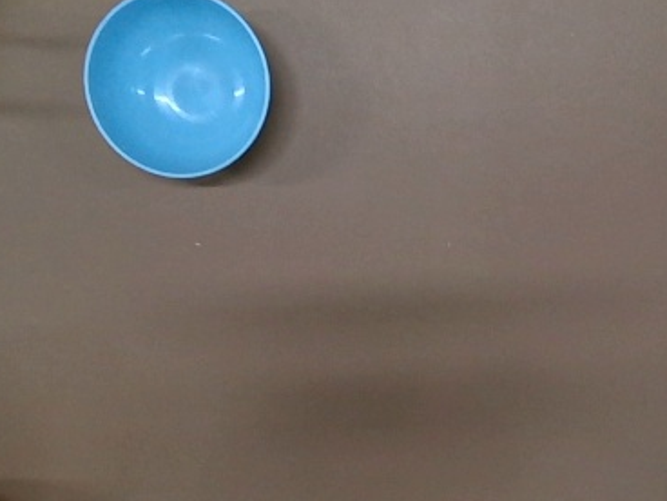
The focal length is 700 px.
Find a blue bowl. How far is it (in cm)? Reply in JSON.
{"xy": [176, 64], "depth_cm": 53.9}
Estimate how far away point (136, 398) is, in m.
0.60
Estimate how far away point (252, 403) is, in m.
0.60
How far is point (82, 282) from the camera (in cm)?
58.1
